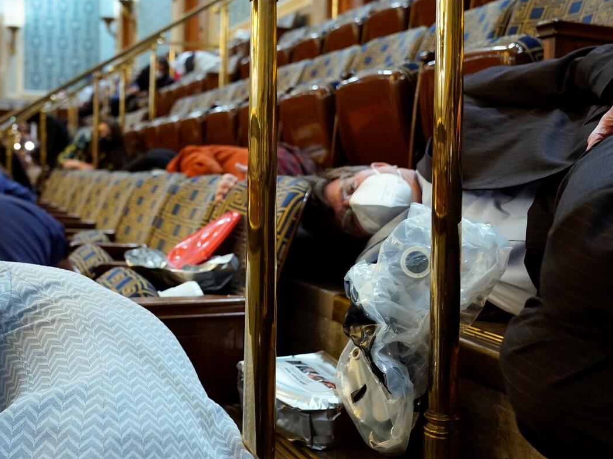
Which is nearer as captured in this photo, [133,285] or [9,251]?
[133,285]

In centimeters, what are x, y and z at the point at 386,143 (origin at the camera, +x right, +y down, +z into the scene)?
(21, -23, 208)

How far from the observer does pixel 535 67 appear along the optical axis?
123cm

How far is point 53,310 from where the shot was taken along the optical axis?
940mm

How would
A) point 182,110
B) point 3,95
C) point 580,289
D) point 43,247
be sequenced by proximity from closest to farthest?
point 580,289 → point 43,247 → point 182,110 → point 3,95

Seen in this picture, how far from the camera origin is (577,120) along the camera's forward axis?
116 centimetres

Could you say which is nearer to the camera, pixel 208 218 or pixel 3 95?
pixel 208 218

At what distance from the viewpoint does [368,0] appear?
4.65 m

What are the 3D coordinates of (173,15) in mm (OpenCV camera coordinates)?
(-1612, -2593, 9203)

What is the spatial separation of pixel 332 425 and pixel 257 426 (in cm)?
38

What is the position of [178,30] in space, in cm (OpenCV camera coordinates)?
(-152, -237, 903)

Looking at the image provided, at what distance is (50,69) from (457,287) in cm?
1101

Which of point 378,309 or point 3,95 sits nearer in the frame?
point 378,309

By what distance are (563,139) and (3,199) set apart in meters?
1.86

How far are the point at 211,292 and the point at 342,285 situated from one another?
11.4 inches

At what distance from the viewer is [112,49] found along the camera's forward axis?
11132 millimetres

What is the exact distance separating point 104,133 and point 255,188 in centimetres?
418

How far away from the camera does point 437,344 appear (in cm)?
96

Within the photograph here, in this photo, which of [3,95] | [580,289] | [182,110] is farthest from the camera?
[3,95]

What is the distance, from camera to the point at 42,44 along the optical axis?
35.8ft

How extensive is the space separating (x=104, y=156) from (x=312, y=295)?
358 centimetres

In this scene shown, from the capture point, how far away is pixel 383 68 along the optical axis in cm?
204

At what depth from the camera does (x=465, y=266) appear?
109 cm
